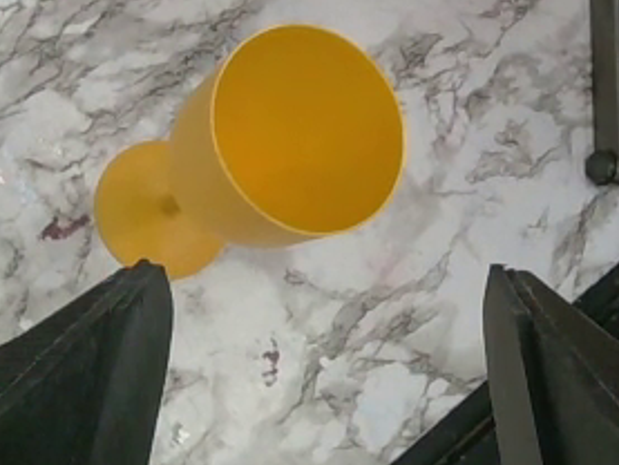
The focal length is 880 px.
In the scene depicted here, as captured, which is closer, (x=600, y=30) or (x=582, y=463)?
(x=582, y=463)

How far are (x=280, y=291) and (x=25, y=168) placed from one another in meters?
0.152

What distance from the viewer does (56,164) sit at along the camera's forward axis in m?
0.449

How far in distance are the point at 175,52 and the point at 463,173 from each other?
0.208 meters

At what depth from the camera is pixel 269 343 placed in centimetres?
49.2

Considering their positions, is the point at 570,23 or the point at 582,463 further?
the point at 570,23

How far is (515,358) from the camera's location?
128mm

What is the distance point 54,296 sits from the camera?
44.0 cm

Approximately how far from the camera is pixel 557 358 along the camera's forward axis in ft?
0.333

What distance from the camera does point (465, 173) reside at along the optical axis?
1.904 feet

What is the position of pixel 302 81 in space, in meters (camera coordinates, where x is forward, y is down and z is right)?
(0.365, -0.063, -0.003)

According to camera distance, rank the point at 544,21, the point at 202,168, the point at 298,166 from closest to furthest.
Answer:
1. the point at 202,168
2. the point at 298,166
3. the point at 544,21

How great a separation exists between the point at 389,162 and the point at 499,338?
213mm

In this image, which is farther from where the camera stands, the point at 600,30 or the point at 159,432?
the point at 600,30

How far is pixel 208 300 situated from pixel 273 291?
0.039 m

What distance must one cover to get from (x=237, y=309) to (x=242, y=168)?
0.103m

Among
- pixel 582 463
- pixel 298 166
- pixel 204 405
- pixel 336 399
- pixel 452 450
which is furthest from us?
pixel 452 450

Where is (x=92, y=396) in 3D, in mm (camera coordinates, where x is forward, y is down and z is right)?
(112, 20, -27)

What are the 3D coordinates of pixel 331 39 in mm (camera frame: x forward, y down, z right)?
(343, -77, 9)

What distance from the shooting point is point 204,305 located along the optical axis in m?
0.477

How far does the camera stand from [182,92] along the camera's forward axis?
0.489 metres

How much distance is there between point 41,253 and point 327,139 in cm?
15.9

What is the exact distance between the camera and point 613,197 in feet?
2.125
